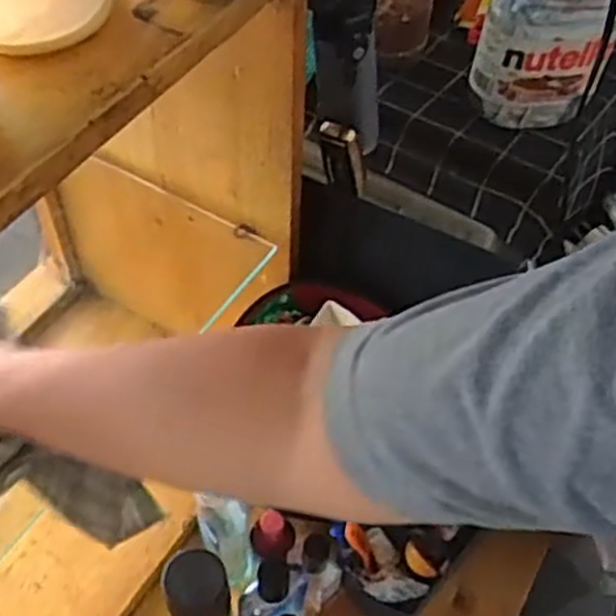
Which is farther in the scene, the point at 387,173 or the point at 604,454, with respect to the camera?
the point at 387,173

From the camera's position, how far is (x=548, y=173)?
0.68m

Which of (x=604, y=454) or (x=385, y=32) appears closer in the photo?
(x=604, y=454)

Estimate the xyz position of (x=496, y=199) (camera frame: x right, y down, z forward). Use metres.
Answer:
(0.158, -0.091, 0.686)

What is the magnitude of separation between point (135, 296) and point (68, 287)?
9.6cm

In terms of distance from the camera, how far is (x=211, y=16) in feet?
1.39

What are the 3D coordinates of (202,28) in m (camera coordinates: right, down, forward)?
(-0.055, -0.145, 0.420)

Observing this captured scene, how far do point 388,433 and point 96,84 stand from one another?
21.4 centimetres

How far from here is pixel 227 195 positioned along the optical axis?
654mm

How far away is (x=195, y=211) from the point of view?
2.268ft

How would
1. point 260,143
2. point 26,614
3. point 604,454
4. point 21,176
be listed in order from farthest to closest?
point 26,614
point 260,143
point 21,176
point 604,454

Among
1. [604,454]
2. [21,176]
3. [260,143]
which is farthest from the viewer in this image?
[260,143]

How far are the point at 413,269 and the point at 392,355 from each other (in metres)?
0.28

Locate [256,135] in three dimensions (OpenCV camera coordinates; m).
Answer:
(-0.038, -0.125, 0.586)

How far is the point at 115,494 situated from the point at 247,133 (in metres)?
0.27

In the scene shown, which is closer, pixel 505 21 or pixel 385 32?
pixel 505 21

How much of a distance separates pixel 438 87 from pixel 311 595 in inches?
18.21

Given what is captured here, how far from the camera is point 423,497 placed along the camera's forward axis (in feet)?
1.19

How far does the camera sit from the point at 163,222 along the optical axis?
2.399 ft

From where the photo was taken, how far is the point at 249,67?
540 millimetres

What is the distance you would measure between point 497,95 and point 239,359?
364 mm

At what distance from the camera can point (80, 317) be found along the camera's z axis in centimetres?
89.3

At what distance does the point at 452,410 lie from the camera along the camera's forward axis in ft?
1.11
